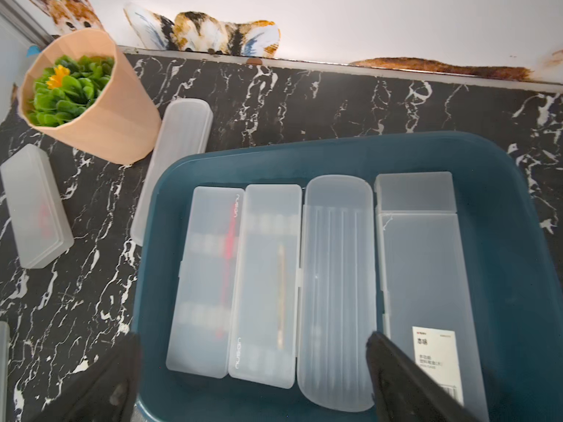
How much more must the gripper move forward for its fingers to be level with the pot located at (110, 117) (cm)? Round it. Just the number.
23
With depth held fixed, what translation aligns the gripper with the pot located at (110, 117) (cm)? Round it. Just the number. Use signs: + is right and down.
[-17, -4]
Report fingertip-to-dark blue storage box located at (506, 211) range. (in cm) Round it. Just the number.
25
